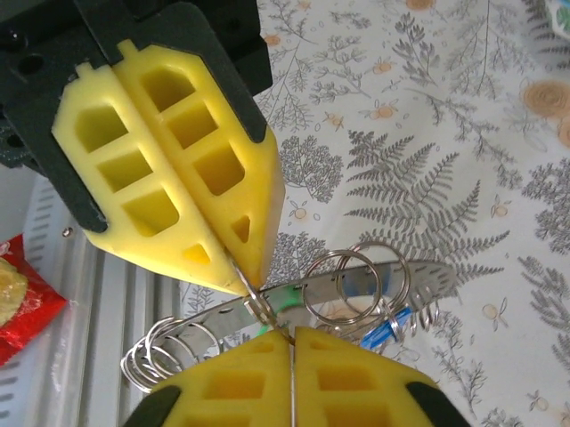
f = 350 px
Input: How far forward until the jaws are level with the red snack packet? A rough figure will do. Write numbers in words.
Output: one hundred thirty-nine millimetres
Input: My fingers vs the red snack packet: how far apart, left to right? A rough figure will do. Write numbers in words.
Output: left: one hundred eighty-six millimetres
